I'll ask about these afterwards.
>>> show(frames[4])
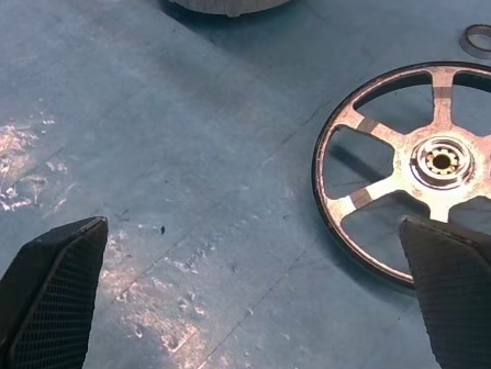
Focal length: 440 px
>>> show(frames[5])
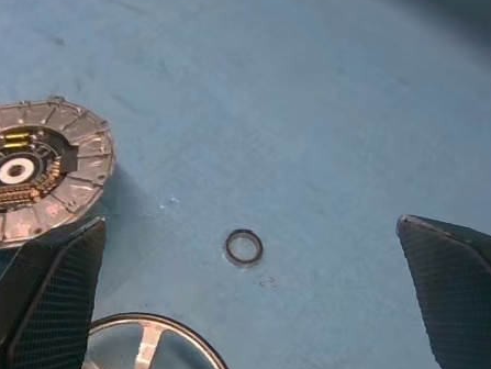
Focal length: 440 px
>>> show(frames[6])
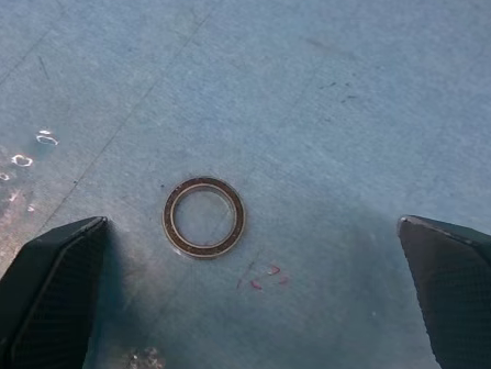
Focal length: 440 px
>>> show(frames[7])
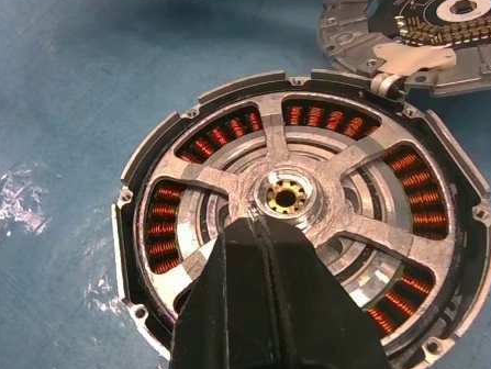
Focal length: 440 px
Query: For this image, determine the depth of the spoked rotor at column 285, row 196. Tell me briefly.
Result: Around 117 mm.
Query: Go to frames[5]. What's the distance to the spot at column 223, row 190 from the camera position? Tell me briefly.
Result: I'd say 256 mm.
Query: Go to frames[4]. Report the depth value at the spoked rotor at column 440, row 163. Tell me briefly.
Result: It's 163 mm away.
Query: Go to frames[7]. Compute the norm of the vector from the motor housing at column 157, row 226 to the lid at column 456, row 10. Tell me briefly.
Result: Estimated: 118 mm.
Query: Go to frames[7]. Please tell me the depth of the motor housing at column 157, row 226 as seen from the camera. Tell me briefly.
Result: I'd estimate 119 mm.
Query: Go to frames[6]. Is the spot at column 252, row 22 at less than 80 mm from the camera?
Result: no
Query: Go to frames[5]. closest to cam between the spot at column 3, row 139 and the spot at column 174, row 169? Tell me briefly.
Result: The spot at column 3, row 139 is in front.
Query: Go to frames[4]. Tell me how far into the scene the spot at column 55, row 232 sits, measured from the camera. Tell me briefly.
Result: 85 mm or so.
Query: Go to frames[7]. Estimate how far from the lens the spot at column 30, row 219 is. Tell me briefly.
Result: 164 mm, roughly.
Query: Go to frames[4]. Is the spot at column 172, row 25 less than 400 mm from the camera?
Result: yes
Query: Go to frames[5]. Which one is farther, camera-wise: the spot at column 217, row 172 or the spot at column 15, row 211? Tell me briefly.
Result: The spot at column 217, row 172 is deeper.
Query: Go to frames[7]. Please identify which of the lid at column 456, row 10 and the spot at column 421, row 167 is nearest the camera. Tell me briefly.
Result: Should be the spot at column 421, row 167.
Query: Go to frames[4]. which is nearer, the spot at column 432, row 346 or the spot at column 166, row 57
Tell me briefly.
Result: The spot at column 432, row 346 is the nearer one.
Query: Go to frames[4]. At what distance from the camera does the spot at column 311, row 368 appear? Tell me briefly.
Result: Its depth is about 148 mm.
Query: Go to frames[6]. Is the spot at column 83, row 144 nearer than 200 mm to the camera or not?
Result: yes
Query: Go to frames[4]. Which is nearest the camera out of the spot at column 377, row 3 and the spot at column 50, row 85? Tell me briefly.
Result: That's the spot at column 50, row 85.
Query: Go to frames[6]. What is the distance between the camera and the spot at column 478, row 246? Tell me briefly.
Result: About 80 mm.
